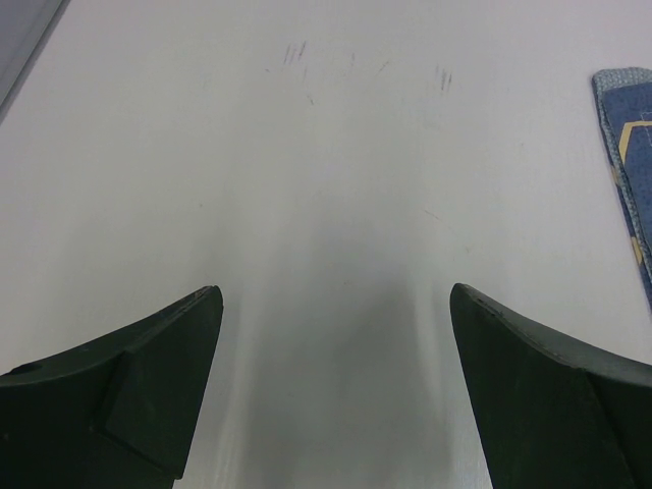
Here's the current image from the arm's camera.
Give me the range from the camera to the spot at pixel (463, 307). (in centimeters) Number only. 13.4
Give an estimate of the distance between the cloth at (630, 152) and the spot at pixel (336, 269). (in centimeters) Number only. 16.3
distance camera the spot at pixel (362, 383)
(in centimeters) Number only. 16.9
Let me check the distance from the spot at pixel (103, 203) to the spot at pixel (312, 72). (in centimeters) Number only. 13.8
